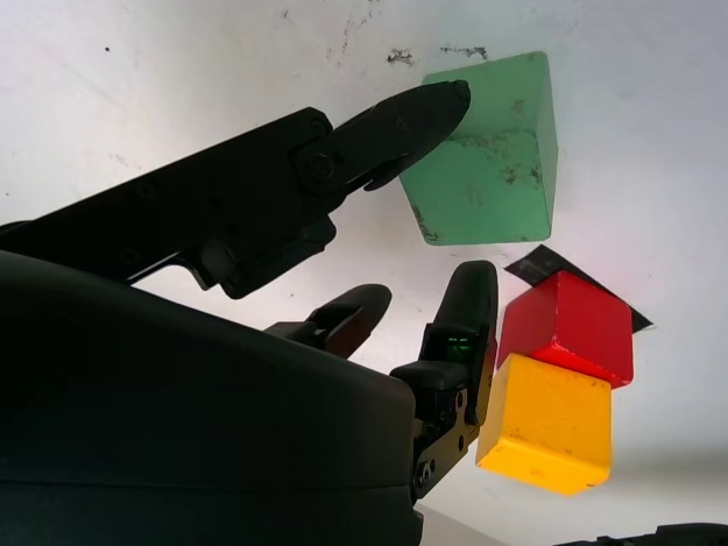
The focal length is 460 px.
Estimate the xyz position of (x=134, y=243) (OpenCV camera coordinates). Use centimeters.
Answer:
(-3.7, -0.5, 7.5)

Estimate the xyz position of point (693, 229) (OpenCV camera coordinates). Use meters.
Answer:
(0.144, -0.019, 0.195)

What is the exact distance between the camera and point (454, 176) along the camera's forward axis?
0.151 metres

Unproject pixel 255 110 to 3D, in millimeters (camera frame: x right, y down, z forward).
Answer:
(-52, -78, 220)

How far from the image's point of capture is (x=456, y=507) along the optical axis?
29.01 inches

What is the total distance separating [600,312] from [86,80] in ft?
0.958

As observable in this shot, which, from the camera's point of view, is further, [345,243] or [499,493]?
[499,493]

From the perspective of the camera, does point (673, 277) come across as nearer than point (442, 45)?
No

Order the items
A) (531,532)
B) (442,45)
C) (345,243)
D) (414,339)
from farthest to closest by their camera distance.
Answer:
1. (531,532)
2. (414,339)
3. (345,243)
4. (442,45)

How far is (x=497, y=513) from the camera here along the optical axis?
0.686 m

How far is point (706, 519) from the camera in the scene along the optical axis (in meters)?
0.444

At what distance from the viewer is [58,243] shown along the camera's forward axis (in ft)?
0.223

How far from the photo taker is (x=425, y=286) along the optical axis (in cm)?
28.9

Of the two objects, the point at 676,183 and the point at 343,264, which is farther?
the point at 343,264

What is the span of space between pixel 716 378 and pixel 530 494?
0.361 meters

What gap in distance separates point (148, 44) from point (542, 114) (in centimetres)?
17.8

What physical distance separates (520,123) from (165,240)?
10.5 cm

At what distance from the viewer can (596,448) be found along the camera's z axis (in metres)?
0.197

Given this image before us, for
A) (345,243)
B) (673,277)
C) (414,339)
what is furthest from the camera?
(414,339)

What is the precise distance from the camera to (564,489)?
21.7 centimetres

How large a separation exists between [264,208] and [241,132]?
0.163 metres

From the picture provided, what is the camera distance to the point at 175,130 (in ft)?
0.816

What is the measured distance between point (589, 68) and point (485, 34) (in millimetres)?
39
